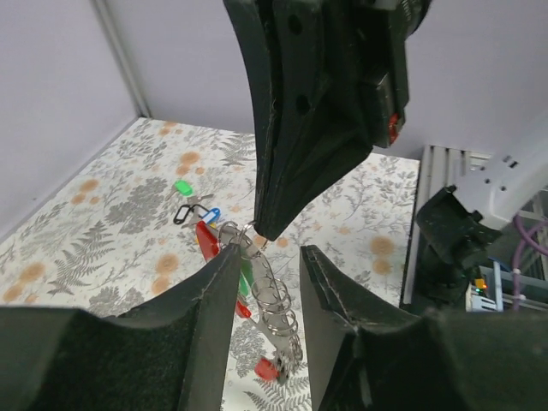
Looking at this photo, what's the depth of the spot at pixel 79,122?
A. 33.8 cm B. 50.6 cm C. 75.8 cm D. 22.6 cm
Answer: C
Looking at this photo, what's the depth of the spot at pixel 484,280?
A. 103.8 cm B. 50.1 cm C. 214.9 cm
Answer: B
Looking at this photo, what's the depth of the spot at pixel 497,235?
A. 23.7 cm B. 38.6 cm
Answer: B
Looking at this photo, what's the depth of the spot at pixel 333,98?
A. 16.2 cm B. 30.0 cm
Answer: A
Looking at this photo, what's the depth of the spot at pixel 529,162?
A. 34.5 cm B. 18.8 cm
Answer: A
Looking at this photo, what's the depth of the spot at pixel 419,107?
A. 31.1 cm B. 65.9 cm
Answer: B
